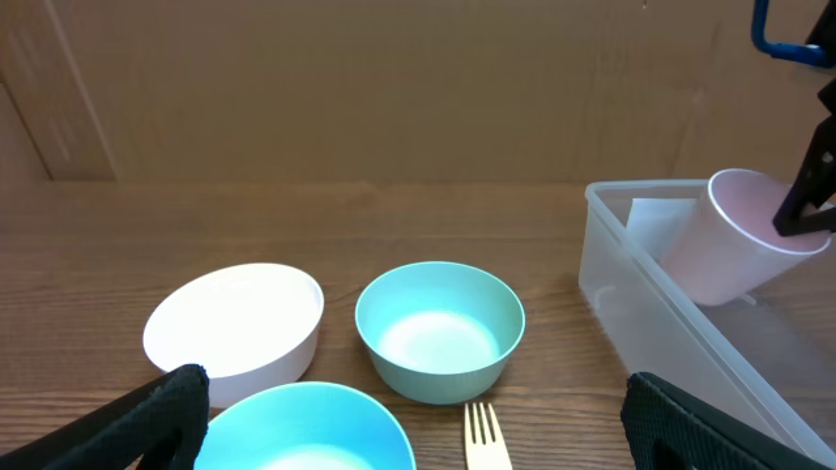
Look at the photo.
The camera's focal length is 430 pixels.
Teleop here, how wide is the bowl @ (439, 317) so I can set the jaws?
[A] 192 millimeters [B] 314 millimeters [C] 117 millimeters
C
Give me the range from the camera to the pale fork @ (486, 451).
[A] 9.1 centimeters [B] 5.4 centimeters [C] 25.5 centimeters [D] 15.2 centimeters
C
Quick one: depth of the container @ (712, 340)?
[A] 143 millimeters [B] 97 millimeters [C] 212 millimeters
C
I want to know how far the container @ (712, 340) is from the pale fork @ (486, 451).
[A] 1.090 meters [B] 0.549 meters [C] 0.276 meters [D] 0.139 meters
D
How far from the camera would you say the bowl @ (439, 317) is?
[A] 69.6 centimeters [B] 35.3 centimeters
B
